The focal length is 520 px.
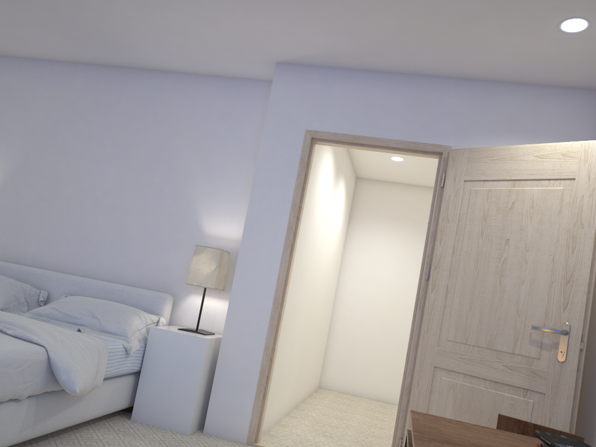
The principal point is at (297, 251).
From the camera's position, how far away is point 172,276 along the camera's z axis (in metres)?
3.79

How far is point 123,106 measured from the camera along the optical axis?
13.3 ft

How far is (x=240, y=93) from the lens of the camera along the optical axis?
3.87 metres

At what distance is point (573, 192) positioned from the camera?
8.71 ft

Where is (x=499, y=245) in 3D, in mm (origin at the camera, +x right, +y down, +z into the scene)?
(1114, -29, 2847)

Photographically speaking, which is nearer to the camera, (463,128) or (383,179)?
(463,128)

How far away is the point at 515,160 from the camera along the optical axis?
2879 mm

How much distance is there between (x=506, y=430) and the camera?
7.41 feet

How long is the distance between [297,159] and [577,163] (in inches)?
64.1

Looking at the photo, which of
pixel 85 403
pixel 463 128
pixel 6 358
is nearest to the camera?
pixel 6 358

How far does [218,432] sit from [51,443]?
101 cm

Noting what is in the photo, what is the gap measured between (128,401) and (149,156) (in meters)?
1.81

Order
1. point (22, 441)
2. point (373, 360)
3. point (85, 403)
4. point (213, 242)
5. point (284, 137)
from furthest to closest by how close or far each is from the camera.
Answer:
point (373, 360) > point (213, 242) > point (284, 137) > point (85, 403) > point (22, 441)

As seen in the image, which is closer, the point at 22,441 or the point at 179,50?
the point at 22,441

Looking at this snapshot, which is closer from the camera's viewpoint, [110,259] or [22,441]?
[22,441]

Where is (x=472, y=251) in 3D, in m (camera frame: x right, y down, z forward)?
(1.00, 0.00, 2.94)

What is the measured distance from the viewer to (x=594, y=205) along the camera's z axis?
257 centimetres

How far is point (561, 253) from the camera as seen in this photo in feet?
8.65

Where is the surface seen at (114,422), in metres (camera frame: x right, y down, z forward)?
(-1.13, 1.05, 3.17)

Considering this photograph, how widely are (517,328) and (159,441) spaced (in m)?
2.08

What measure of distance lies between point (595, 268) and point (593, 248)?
0.10 meters

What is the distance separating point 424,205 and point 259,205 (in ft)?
10.1

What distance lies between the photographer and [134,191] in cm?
394
